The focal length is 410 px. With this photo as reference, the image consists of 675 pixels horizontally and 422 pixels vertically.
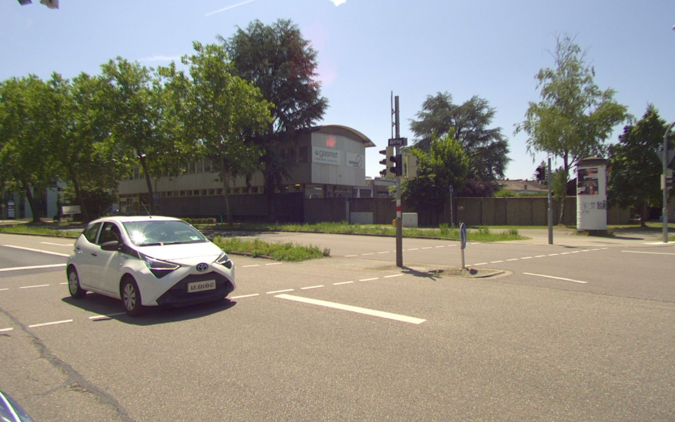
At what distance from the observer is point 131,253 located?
21.3ft

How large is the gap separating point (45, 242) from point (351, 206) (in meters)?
23.0

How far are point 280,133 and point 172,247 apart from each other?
2882cm

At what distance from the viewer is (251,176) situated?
2996 centimetres

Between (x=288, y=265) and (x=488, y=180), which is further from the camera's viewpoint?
(x=488, y=180)

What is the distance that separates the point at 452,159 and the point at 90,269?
28.3 m

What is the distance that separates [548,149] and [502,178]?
3148 cm

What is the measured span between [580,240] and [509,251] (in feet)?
22.8

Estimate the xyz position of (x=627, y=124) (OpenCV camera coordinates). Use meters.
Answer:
(21.38, -6.17, 30.13)

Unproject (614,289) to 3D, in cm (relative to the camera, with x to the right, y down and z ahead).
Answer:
(484, 133, 717)

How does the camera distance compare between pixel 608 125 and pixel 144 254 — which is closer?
pixel 144 254

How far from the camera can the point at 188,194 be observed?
5157 centimetres

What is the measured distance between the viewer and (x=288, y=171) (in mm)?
34116

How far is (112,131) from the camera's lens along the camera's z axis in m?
38.1

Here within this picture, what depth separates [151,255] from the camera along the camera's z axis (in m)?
6.58

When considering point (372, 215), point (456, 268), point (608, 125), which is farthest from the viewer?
point (372, 215)

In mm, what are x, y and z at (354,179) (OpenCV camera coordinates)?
(1870, -3279, 43629)

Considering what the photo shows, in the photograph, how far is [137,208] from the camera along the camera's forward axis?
5855 cm

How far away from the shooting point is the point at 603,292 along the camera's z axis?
274 inches

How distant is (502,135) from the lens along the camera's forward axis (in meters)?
59.2

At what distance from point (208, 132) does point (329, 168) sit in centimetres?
1393

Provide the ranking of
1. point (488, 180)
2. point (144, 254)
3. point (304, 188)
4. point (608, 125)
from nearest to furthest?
point (144, 254), point (608, 125), point (304, 188), point (488, 180)

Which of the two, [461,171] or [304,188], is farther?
[304,188]
